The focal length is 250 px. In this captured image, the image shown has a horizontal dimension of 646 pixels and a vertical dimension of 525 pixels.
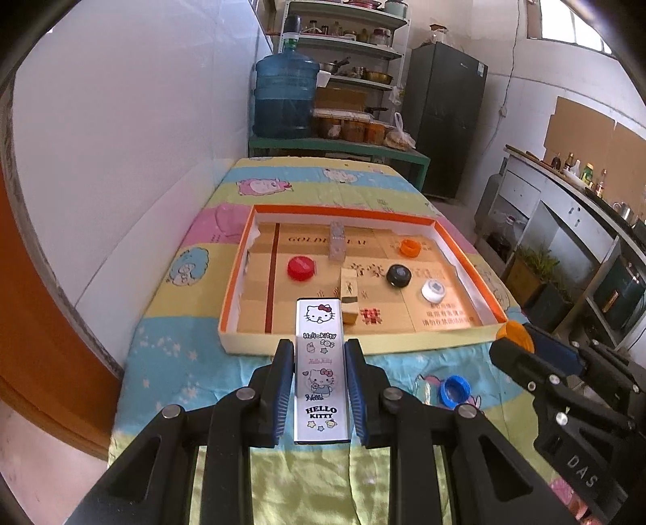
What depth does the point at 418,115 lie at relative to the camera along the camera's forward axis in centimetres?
155.9

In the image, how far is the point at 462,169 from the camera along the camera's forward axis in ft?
6.09

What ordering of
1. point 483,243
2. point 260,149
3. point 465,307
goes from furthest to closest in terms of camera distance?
point 483,243, point 260,149, point 465,307

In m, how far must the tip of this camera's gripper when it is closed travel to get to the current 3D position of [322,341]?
0.01

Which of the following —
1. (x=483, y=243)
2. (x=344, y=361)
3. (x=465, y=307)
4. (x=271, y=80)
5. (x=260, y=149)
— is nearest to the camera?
(x=344, y=361)

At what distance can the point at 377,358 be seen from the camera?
21.4cm

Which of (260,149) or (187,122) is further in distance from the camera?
(260,149)

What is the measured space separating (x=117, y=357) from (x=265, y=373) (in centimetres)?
19.1

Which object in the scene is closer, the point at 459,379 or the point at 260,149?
the point at 459,379

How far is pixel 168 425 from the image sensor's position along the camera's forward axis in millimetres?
59

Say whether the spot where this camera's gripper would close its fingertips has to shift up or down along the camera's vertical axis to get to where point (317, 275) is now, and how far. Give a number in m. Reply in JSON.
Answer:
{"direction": "up", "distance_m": 0.042}

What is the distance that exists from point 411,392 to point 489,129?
2.45 meters

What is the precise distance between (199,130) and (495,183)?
1.80m

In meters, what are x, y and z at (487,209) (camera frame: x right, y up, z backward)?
(1.204, 0.523, -1.431)

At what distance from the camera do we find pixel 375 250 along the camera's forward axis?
33.6 centimetres

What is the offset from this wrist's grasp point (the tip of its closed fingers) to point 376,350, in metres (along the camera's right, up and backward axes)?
(0.050, -0.026, -0.079)

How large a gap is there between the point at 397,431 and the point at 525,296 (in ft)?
4.68

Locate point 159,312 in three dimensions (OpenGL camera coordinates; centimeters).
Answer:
(-16.9, -3.2, -22.1)

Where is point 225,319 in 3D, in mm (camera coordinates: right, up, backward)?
(-80, -31, -197)

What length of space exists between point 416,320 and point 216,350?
0.20 meters

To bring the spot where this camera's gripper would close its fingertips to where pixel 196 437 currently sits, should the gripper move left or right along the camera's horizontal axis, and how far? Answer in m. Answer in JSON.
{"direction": "left", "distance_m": 0.041}

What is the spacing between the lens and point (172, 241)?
0.30m

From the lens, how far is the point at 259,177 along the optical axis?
1.743 ft

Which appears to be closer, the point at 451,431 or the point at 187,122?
the point at 451,431

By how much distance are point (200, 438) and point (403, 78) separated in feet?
7.74

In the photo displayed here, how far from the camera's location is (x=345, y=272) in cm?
26.5

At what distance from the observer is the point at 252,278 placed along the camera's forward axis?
26.7 centimetres
